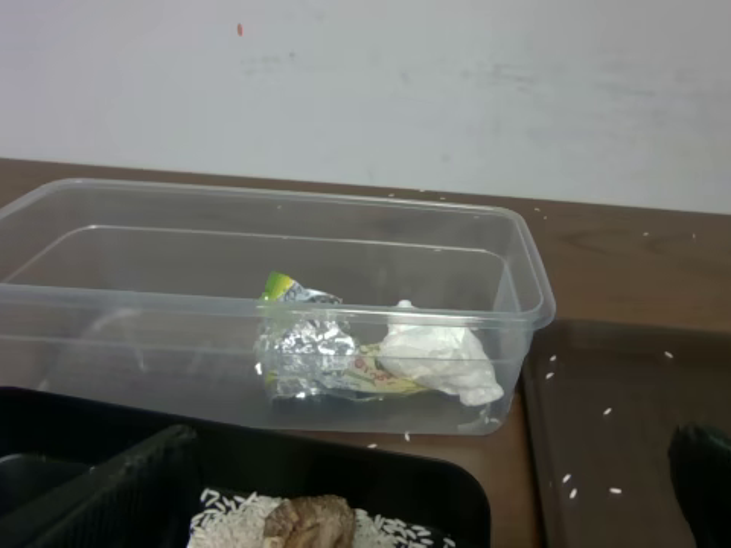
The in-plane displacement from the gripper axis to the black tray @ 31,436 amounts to 21.2 cm left and 11.5 cm down.
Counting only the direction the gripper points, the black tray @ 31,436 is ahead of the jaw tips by 12.0 cm.
